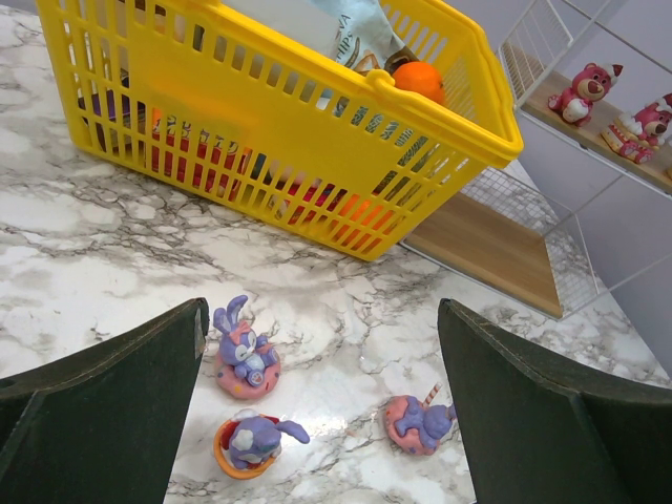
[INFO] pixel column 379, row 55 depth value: 54.3 centimeters
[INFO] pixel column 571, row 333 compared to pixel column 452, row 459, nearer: pixel column 452, row 459
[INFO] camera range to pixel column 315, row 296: 48.3 centimeters
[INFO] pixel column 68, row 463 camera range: 7.4 centimeters
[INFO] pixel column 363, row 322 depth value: 49.0 centimeters
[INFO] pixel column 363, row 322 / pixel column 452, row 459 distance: 17.3 centimeters
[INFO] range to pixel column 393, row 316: 51.6 centimeters
